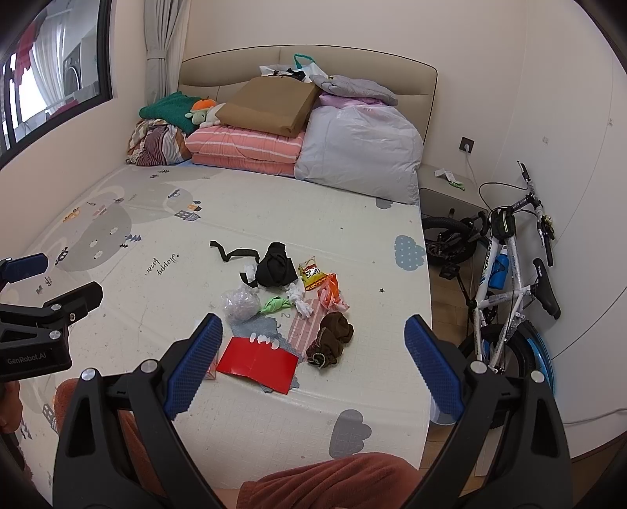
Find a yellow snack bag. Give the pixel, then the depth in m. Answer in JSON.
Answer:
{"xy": [310, 275], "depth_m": 0.599}

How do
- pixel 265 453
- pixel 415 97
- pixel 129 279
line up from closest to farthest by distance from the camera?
pixel 265 453 → pixel 129 279 → pixel 415 97

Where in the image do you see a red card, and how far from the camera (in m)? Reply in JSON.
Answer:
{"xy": [257, 362], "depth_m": 0.406}

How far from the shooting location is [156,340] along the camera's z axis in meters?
0.436

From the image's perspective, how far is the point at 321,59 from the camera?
101.2 centimetres

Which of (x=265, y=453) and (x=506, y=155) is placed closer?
(x=265, y=453)

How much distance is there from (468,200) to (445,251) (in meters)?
0.315

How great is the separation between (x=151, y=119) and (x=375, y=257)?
58.46 inches

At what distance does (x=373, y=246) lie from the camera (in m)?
0.722

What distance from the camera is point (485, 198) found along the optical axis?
4.138ft

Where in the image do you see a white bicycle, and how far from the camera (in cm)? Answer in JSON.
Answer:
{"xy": [510, 282], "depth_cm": 73.5}

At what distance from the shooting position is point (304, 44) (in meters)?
1.002

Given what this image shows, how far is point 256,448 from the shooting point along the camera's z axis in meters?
0.317

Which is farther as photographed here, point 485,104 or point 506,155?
point 506,155

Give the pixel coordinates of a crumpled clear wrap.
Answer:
(240, 304)

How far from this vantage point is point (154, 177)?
991 mm

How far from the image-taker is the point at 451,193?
1.119m

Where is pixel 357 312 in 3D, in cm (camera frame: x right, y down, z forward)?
(10.5, 14.3, 55.3)

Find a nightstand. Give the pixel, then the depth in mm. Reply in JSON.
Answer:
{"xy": [447, 190], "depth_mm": 1136}

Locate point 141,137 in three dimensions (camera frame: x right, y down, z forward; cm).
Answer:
(-103.6, -69.0, 106.2)

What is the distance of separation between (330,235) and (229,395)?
53.3 cm

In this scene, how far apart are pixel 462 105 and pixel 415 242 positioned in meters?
1.033
